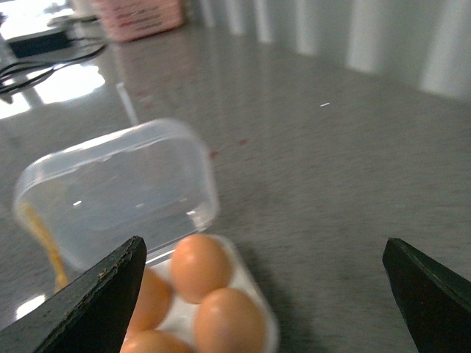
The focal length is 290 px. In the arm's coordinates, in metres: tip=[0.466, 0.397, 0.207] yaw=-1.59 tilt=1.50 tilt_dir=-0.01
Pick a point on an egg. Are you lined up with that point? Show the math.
Egg: at (229, 321)
Where the gripper would land, going straight down: below the image
Gap right in the image ≈ -0.019 m
Gap up in the image ≈ 0.012 m
Image right, in the arm's axes = (cos(yaw), sin(yaw)) = (cos(-1.59), sin(-1.59)) = (-0.019, -1.000)
Image up, in the arm's axes = (-sin(yaw), cos(yaw)) = (1.000, -0.019)
Move = gap right × image right + gap up × image up = -0.019 × (-0.019, -1.000) + 0.012 × (1.000, -0.019) = (0.012, 0.019) m
Goal = tip + move = (0.466, 0.397) + (0.012, 0.019) = (0.478, 0.416) m
Length of the move = √(0.012² + 0.019²) = 0.022 m
Lined up (within 0.02 m)? 0.022 ≥ 0.02, so no
